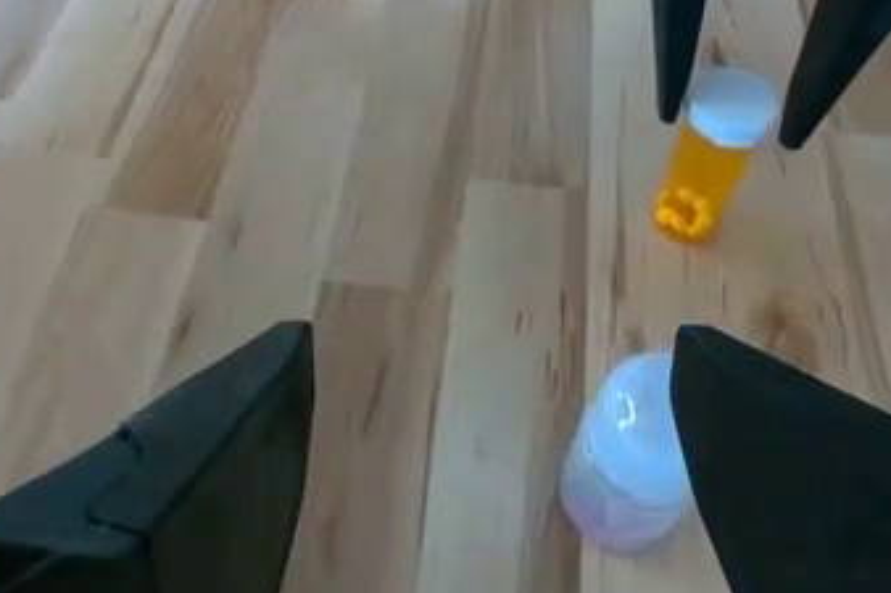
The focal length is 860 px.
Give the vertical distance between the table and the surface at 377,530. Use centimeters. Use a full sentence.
Measured up from the table, the surface at 377,530 is at 0.0 cm.
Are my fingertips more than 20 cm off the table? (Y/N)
N
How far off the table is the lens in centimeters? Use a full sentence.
The camera is 24.5 cm above the table.
